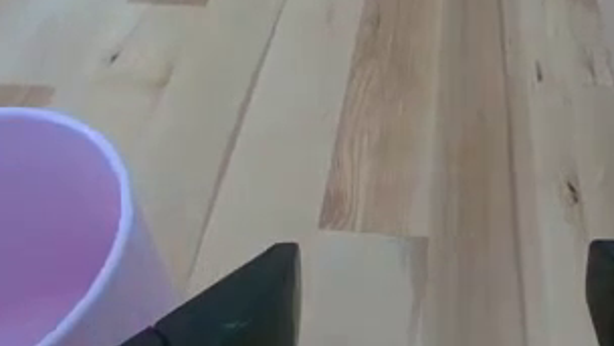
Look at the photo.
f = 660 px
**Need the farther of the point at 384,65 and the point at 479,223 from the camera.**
Between the point at 479,223 and the point at 384,65, the one that lies farther from the camera is the point at 384,65.

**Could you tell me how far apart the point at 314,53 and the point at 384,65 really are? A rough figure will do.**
The distance of the point at 314,53 from the point at 384,65 is about 38 mm.

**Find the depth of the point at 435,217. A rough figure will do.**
By my estimate, the point at 435,217 is 264 mm from the camera.

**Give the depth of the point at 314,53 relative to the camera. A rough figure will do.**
The estimated depth of the point at 314,53 from the camera is 339 mm.

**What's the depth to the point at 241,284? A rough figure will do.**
The distance from the camera to the point at 241,284 is 89 mm.

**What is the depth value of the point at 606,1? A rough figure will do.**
By my estimate, the point at 606,1 is 354 mm from the camera.

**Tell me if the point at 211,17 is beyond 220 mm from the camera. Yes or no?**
yes

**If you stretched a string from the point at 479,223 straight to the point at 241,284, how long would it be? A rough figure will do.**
The Euclidean distance from the point at 479,223 to the point at 241,284 measures 188 mm.

